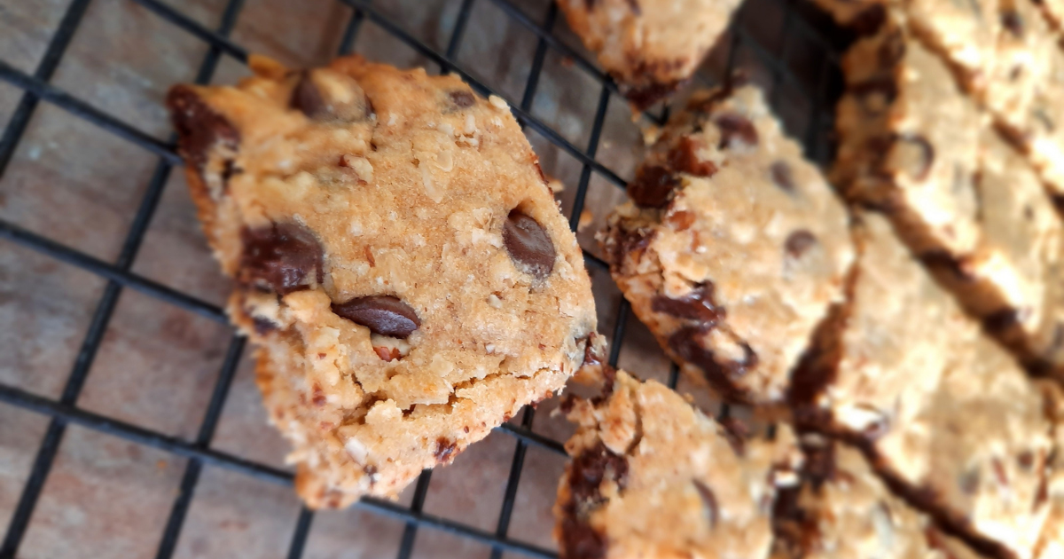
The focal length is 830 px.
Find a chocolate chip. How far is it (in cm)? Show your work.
Pixel: (201, 129)
Endpoints: (172, 87), (229, 176)
Span in the image = sqrt((229 - 172)^2 + (176 - 87)^2) = 106 px
Physical span: about 1.3 cm
Depth = focal length * physical span / span in the image = 830 * 1.3 / 106 = 10.2 cm
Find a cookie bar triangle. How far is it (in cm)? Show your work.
Pixel: (384, 264)
Endpoints: (256, 57), (477, 440)
Span in the image = sqrt((477 - 256)^2 + (440 - 57)^2) = 442 px
Physical span: about 6.0 cm
Depth = focal length * physical span / span in the image = 830 * 6.0 / 442 = 11.3 cm
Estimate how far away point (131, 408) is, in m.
0.123
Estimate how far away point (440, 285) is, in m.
0.116
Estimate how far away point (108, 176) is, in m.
0.124
